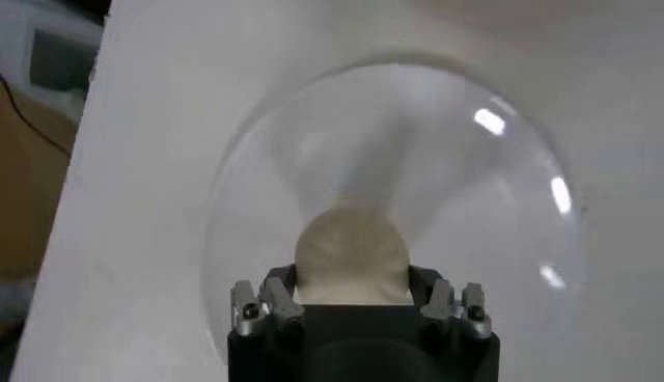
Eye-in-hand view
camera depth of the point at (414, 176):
0.308 m.
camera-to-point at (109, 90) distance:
0.297 m.
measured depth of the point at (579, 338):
0.347 m.
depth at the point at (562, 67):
0.324 m.
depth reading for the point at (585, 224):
0.338 m.
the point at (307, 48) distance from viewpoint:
0.305 m.
